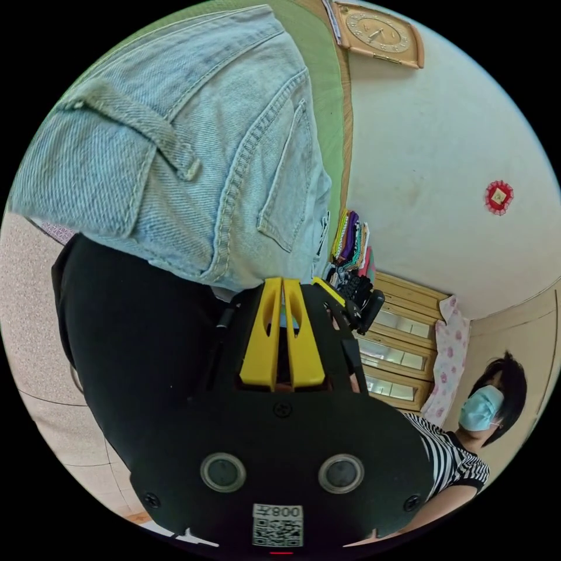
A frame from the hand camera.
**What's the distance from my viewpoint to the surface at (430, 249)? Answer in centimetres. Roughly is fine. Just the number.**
130

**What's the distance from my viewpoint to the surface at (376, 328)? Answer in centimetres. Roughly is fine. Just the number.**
195

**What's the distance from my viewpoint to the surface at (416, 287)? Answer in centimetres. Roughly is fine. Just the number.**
191

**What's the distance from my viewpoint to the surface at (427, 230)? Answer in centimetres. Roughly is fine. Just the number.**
112

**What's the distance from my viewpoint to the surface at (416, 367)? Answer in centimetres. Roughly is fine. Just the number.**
170

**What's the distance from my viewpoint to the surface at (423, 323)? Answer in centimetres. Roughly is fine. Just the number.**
177

